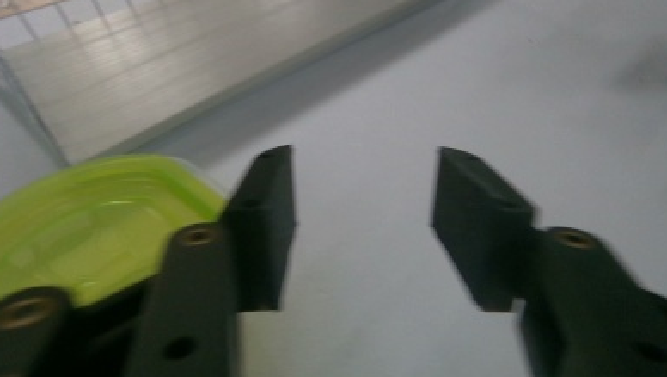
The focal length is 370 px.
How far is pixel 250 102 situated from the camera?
26.5 cm

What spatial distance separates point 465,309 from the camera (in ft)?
0.578

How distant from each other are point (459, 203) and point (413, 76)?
21.2 cm

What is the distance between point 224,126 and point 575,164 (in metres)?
0.229

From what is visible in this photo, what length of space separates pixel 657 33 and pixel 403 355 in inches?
14.63

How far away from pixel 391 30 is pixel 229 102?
6.25 inches

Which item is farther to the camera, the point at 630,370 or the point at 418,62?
the point at 418,62

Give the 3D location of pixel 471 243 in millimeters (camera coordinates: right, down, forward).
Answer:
(33, 13, 88)

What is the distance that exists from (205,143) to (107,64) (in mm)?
106

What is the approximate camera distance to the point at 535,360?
6.7 cm

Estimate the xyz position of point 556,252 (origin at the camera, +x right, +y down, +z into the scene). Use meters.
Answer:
(0.042, 0.012, 0.069)

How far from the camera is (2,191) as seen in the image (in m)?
0.215

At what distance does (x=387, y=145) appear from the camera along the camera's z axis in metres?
0.242

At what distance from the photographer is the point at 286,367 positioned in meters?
0.160

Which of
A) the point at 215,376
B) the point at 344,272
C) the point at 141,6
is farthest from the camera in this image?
the point at 141,6

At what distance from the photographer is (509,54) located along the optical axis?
0.304 meters

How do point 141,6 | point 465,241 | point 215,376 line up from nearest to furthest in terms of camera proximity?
point 215,376 → point 465,241 → point 141,6

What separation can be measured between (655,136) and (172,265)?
31.3cm

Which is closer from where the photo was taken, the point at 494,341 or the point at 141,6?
the point at 494,341

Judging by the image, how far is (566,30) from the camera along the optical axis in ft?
1.076

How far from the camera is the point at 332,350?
0.540 ft

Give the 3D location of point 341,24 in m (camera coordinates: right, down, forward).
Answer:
(0.006, -0.133, 0.303)
